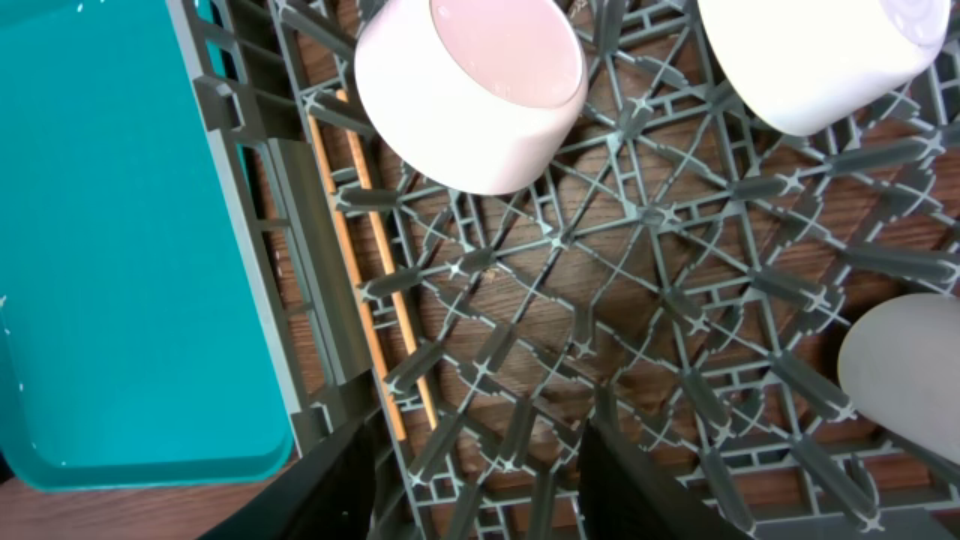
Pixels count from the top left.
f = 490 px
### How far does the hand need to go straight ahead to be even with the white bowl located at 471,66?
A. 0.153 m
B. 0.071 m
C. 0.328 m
A

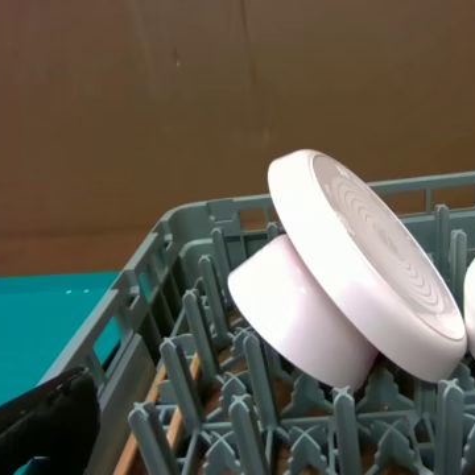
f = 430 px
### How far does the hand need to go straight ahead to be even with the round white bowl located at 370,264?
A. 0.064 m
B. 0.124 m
B

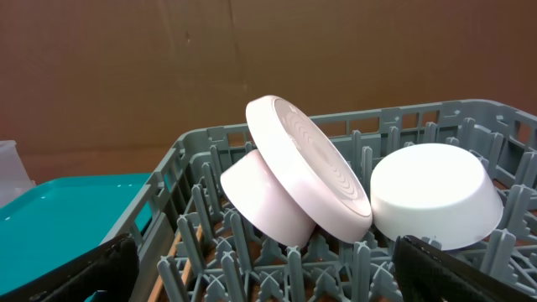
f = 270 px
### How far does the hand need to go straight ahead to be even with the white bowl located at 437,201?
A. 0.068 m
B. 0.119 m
B

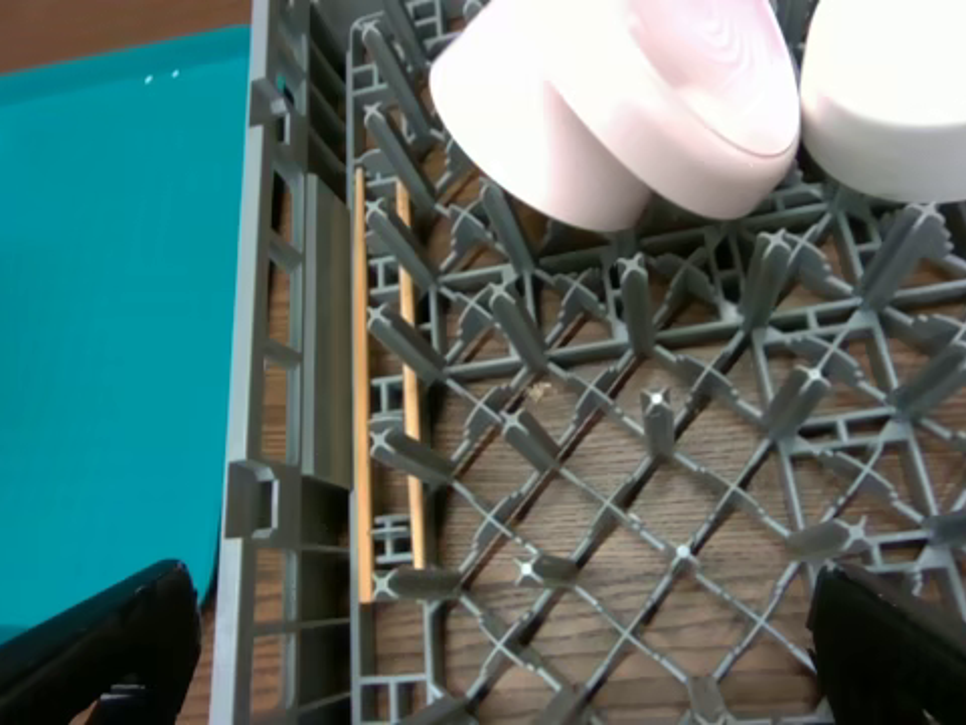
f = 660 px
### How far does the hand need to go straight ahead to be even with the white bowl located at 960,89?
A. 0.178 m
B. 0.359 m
A

